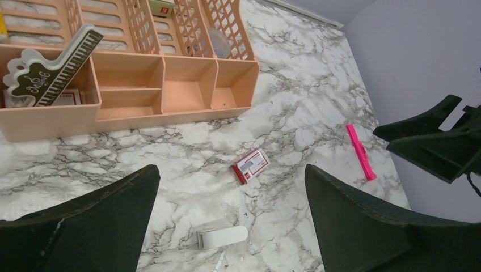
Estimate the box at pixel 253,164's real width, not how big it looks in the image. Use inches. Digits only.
1.5
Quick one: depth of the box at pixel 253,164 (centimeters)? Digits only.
42.7
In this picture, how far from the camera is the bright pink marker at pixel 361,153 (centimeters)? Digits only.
65.0
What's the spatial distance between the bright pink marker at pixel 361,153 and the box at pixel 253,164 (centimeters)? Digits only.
37.2
